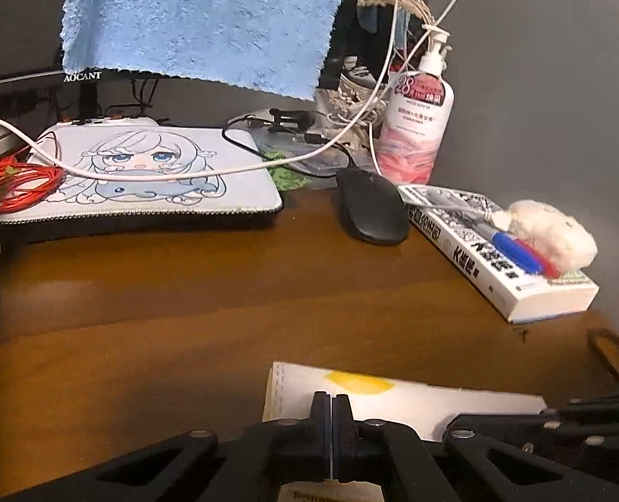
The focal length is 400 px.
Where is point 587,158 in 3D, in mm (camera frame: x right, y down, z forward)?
(277, -106, 332)

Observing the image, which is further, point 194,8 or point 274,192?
point 194,8

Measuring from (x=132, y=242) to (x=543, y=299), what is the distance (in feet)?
1.01

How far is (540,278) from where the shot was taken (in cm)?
28.2

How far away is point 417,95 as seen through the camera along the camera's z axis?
1.340 feet

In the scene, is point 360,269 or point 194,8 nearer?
point 360,269

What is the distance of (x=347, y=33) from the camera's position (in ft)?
1.47

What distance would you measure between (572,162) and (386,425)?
0.38m

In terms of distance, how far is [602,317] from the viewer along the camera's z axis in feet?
1.01

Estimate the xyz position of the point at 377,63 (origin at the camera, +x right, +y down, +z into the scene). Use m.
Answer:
(0.093, -0.277, 0.538)

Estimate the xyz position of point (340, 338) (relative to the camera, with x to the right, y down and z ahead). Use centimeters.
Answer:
(1.7, 5.0, 22.5)

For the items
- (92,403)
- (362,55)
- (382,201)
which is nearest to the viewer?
(92,403)

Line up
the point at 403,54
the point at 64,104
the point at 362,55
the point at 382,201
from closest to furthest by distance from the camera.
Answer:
the point at 382,201 → the point at 64,104 → the point at 403,54 → the point at 362,55

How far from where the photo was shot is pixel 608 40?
0.917 ft

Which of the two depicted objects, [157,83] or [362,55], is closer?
[157,83]

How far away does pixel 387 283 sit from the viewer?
0.934 ft

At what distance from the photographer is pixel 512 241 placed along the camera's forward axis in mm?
302

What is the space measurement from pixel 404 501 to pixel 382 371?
0.15 m

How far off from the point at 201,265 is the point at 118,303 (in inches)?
2.52

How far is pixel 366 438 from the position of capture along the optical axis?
0.10 meters

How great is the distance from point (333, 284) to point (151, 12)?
0.33m

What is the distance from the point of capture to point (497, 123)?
43.6 cm

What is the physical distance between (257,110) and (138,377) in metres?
0.41
